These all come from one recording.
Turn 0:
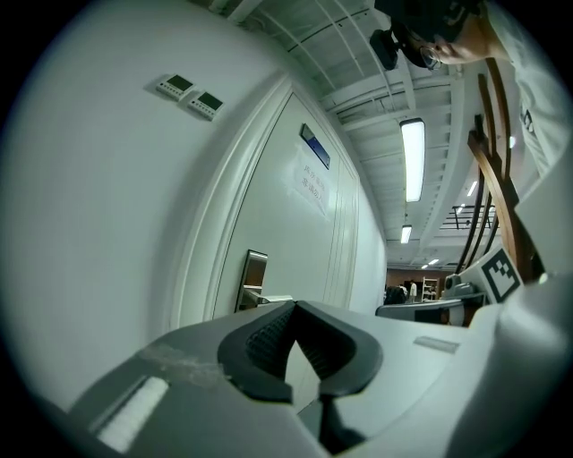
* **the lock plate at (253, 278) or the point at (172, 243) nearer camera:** the point at (172, 243)
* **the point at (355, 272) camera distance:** 43.3 inches
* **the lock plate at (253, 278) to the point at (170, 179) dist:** 13.1 inches
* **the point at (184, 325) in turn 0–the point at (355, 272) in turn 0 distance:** 47.8 inches
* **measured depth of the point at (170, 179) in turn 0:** 9.1 inches
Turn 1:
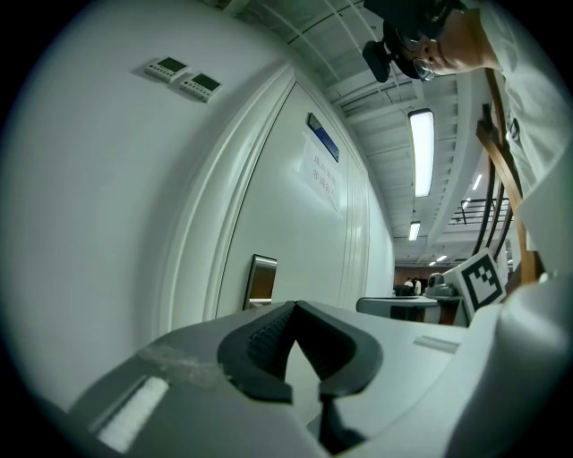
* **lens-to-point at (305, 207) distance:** 17.9 inches
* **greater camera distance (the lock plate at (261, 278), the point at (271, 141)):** the point at (271, 141)
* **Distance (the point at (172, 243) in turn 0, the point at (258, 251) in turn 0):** 9.1 inches
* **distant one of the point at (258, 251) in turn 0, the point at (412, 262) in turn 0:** the point at (412, 262) in turn 0
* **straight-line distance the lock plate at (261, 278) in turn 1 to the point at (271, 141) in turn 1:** 15.2 inches
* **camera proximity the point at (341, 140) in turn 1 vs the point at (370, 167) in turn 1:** the point at (341, 140) in turn 1
